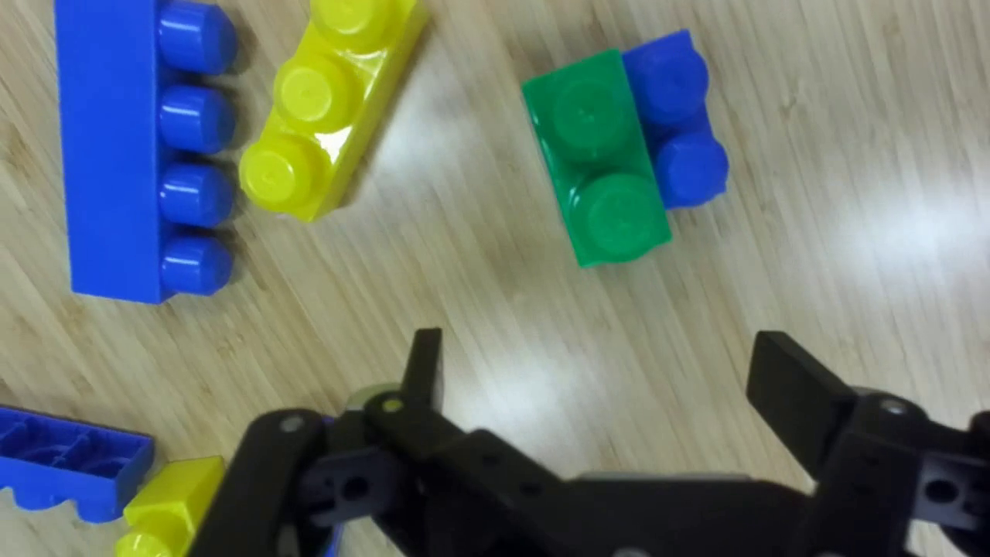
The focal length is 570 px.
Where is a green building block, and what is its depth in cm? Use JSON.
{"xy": [578, 97], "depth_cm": 15.5}
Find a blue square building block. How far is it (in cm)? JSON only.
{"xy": [665, 64], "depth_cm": 18.5}
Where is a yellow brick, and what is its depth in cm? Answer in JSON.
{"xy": [166, 509], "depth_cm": 26.4}
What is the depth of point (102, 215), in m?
0.233
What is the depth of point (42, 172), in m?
0.259
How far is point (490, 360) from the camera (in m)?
0.282
